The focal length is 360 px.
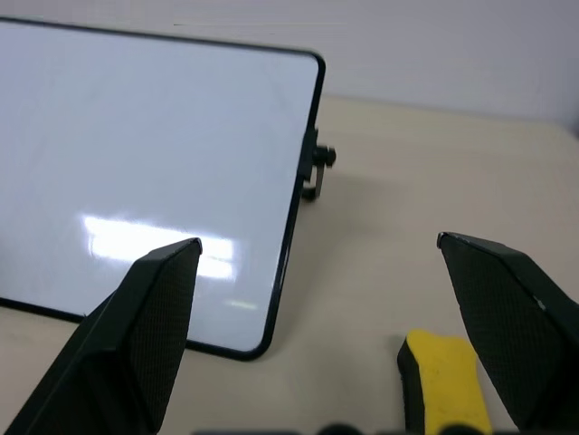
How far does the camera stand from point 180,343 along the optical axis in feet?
0.277

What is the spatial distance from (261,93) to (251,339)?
16.3 cm

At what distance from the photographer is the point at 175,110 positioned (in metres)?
0.246

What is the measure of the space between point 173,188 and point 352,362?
15.2 cm

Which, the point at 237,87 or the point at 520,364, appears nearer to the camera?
the point at 520,364

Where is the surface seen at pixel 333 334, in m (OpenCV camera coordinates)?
(0.029, 0.071, 0.216)

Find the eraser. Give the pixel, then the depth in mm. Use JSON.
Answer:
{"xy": [446, 381], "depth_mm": 186}

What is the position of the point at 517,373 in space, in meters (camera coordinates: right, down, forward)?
(0.047, 0.032, 0.071)

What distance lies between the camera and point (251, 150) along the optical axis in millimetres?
236

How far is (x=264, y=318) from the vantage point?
207 millimetres

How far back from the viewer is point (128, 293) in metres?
0.069

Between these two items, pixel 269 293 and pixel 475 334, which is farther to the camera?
pixel 269 293

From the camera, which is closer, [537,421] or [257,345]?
[537,421]

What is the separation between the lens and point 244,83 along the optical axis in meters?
0.253

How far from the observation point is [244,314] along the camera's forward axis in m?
0.207

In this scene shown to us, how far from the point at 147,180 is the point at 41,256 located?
0.079 meters

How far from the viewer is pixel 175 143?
0.781 feet

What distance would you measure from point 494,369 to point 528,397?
1.1cm
